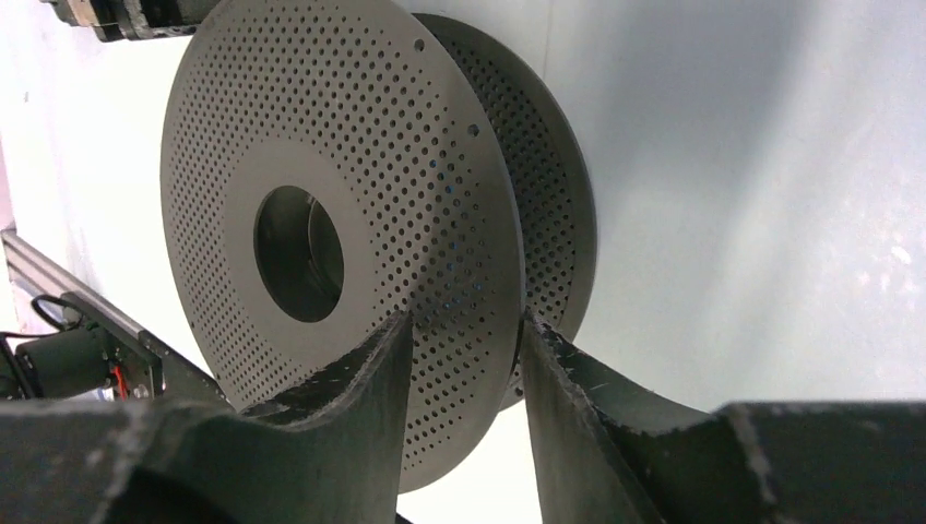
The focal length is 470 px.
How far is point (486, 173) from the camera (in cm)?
12.7
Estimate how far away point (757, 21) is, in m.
0.14
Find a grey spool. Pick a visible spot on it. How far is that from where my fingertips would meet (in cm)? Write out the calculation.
Where the fingertips would meet: pixel (465, 318), depth ≈ 14.9 cm
Grey spool: pixel (542, 152), depth ≈ 18.0 cm
Forward = object depth - fingertip depth = 18.0 - 14.9 = 3.1 cm
Right of the fingertips ≈ 2.9 cm
Down from the fingertips ≈ -6.0 cm
Distance = √(forward² + right² + down²) = √(3.1² + 2.9² + (-6.0)²) = 7.3 cm
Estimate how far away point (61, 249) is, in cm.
51.1
